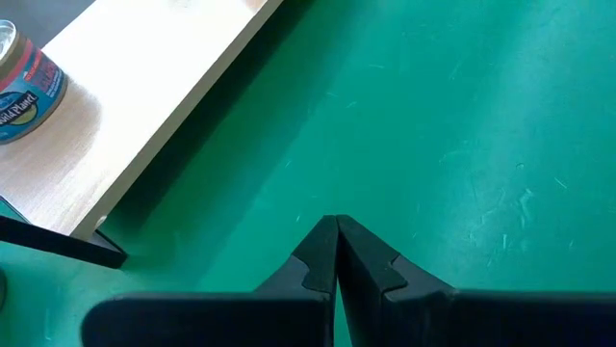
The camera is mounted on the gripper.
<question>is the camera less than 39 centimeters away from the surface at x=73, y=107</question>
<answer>Yep.</answer>
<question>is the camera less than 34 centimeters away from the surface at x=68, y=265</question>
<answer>Yep.</answer>
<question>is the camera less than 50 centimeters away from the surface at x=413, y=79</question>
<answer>Yep.</answer>
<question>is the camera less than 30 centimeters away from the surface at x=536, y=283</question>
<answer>Yep.</answer>
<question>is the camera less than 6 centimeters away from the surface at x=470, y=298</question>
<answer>Yep.</answer>
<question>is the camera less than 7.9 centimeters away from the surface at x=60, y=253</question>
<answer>Nope.</answer>
